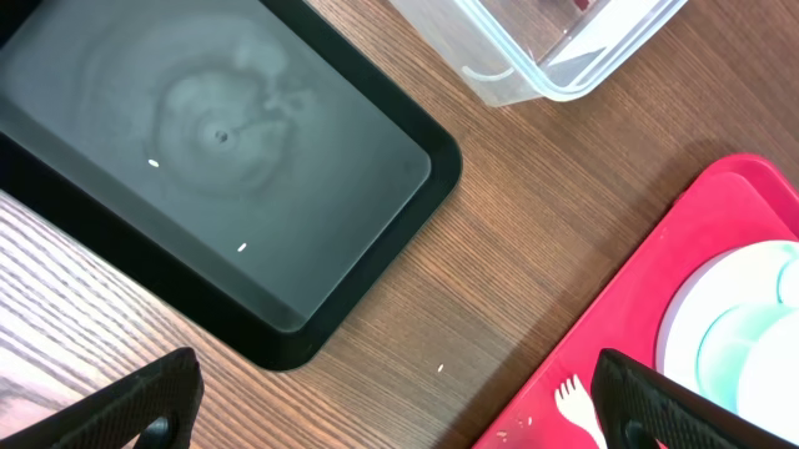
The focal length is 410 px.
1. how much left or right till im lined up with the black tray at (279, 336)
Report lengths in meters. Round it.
0.09 m to the left.
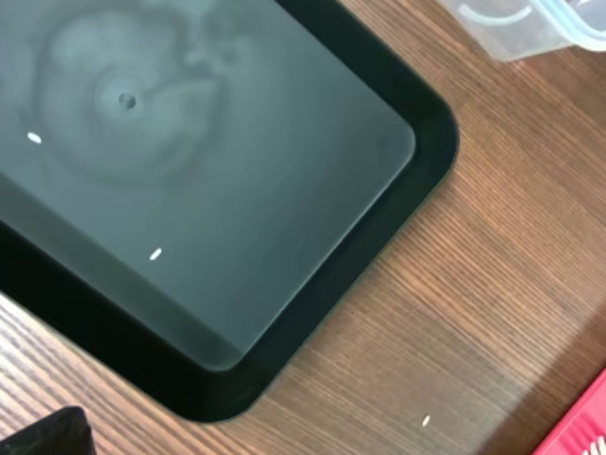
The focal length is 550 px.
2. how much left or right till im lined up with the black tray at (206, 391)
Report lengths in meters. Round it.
0.08 m to the left.
